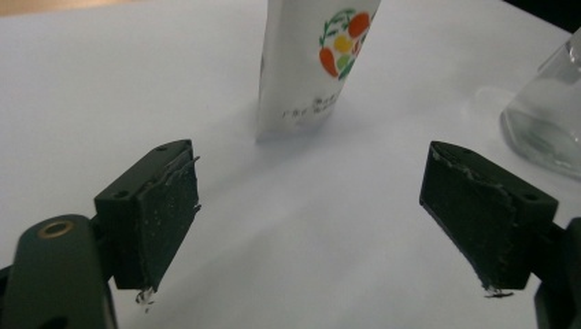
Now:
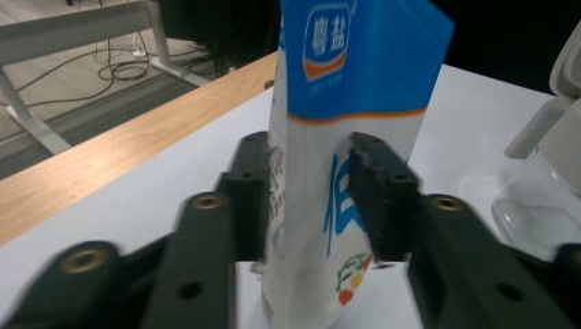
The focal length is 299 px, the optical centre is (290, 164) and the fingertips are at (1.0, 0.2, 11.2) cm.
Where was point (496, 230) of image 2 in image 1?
[500, 138]
